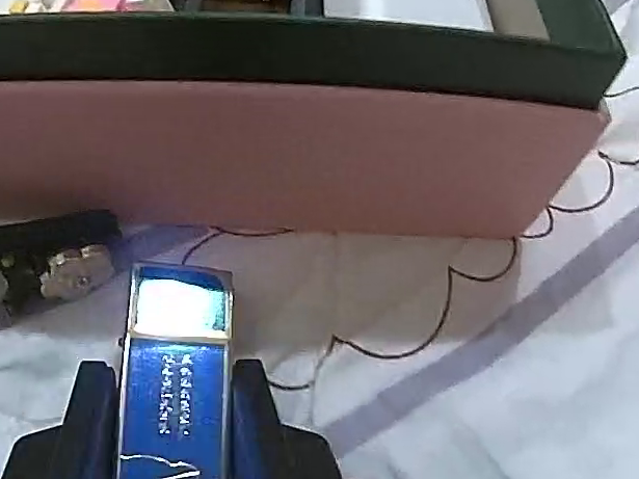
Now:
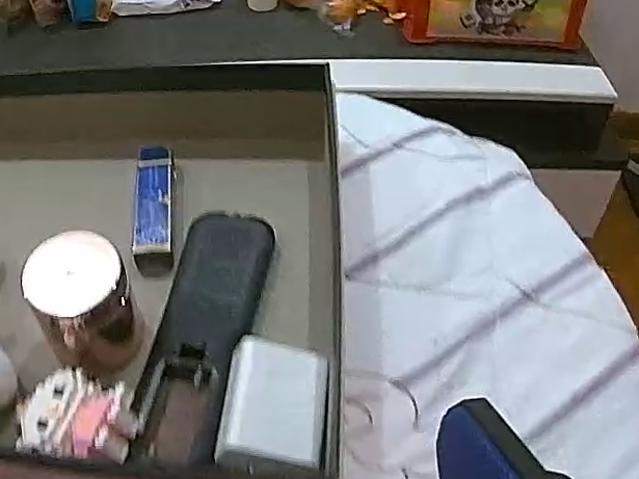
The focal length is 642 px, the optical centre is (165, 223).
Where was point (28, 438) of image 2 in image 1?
out of view
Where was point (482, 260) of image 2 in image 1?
out of view
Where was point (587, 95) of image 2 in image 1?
out of view
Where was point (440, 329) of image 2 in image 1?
out of view
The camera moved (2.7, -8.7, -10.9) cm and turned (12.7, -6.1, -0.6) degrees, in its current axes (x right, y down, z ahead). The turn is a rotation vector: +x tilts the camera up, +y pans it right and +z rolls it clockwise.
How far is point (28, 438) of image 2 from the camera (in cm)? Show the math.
Same point in image 1: out of view, so can't triangulate
Depth by eye ~ 23.6 cm
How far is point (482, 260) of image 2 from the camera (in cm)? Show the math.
Same point in image 1: out of view, so can't triangulate
Depth by eye ~ 28.9 cm
